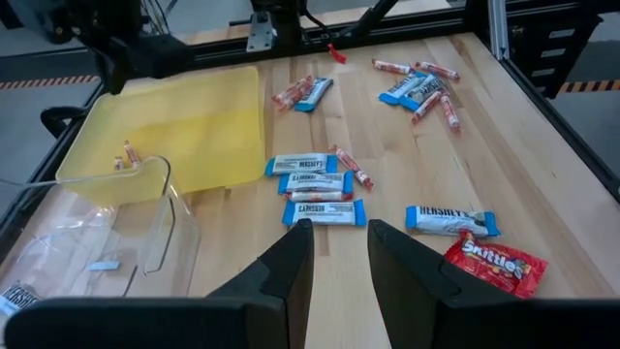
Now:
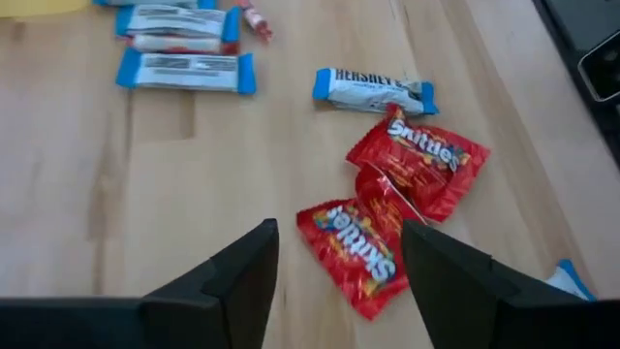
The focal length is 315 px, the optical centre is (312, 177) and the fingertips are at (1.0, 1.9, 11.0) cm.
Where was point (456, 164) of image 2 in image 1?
[520, 273]
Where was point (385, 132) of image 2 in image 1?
[460, 249]
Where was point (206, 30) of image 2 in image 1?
[333, 186]
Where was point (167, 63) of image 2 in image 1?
[311, 208]
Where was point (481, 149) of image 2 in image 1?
[540, 261]
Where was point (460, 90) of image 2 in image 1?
[517, 216]
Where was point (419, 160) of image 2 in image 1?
[489, 270]
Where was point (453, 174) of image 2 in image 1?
[519, 280]
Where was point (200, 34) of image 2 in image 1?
[329, 189]
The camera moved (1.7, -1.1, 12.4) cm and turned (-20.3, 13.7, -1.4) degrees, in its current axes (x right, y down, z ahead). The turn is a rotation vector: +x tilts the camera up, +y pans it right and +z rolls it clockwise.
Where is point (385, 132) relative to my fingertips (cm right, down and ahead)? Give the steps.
In image 1: (460, 249)
Lens distortion: small, but there's too little parallax to triangulate reliably
Estimated depth ≈ 21.9 cm
Right of the camera = (x - centre x) · depth / focal length = (385 - 312) · 21.9 / 315 = 5.1 cm
Down from the camera = (y - centre y) · depth / focal length = (132 - 177) · 21.9 / 315 = -3.1 cm
From the fingertips = (right, down, depth) - fingertips = (5.1, -3.1, 21.9) - (1.0, 1.9, 11.0) = (4.1, -5.0, 10.9) cm
Between the fingers? no
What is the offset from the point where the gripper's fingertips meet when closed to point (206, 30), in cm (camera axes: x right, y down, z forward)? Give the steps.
In image 1: (333, 186)
Lens distortion: small
Corrected for the turn = (333, 186) rotated by (20.3, -13.7, 1.4) degrees = (257, 69)
Disparity in x = 257 - 206 = 51 px
Pixels from centre = 257 - 312 = -55 px
Depth = (focal length · move right - pixels from centre · move ahead) / disparity = (315 · 1.7 - (-55) · 12.4) / 51 = (535.5 - (-682)) / 51 = 1217.5 / 51 = 23.9 cm
Right of the camera = (x - centre x) · depth / focal length = (206 - 312) · 23.9 / 315 = -8.0 cm
Down from the camera = (y - centre y) · depth / focal length = (30 - 177) · 23.9 / 315 = -11.2 cm
From the fingertips = (right, down, depth) - fingertips = (-8.0, -11.2, 23.9) - (1.0, 1.9, 11.0) = (-9.0, -13.1, 12.9) cm
Between the fingers? no
